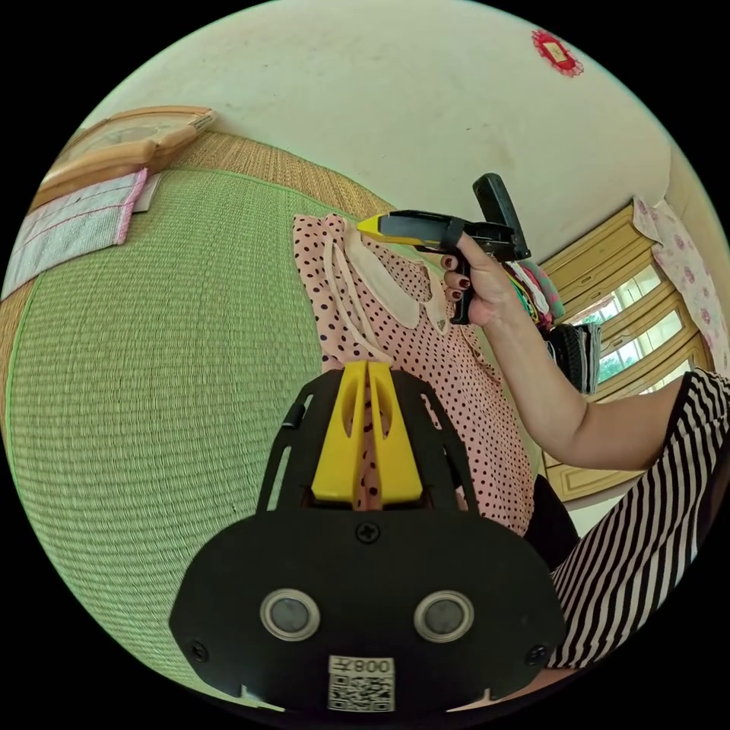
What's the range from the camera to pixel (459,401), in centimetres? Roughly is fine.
about 48 centimetres
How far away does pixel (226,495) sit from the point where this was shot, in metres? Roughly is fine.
about 0.16 metres
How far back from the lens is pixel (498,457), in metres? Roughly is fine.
about 0.50 metres
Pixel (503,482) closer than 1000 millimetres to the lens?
yes
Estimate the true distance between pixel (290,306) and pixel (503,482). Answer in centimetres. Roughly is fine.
about 64 centimetres
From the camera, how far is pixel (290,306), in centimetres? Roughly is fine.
about 30 centimetres
